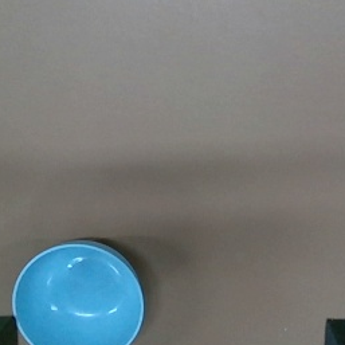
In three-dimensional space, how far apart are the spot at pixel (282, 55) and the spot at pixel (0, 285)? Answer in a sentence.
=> They're about 40.8 cm apart.
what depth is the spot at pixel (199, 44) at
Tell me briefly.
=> Close to 53.3 cm.
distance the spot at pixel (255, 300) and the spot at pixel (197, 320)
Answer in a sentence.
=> That's roughly 7.1 cm.
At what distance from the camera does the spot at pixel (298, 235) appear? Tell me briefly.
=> 58.1 cm from the camera.
